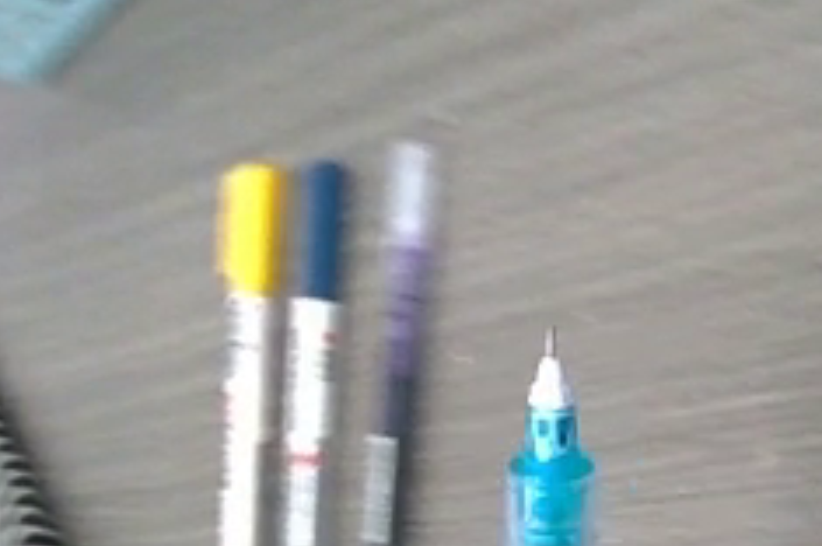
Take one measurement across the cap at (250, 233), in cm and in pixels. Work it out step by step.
True size ~ 4.1 cm
Edge pixels: (250, 162), (250, 292)
Size in the image = 292 - 162 = 130 px
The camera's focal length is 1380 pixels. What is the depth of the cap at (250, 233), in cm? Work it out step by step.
Distance = focal length * true size / size in the image = 1380 * 4.1 / 130 = 43.5 cm
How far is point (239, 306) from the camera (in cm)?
42.8
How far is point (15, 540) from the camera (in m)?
0.502
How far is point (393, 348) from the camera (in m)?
0.386
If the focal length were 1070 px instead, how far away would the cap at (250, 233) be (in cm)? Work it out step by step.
Distance = focal length * true size / size in the image = 1070 * 4.1 / 130 = 33.7 cm
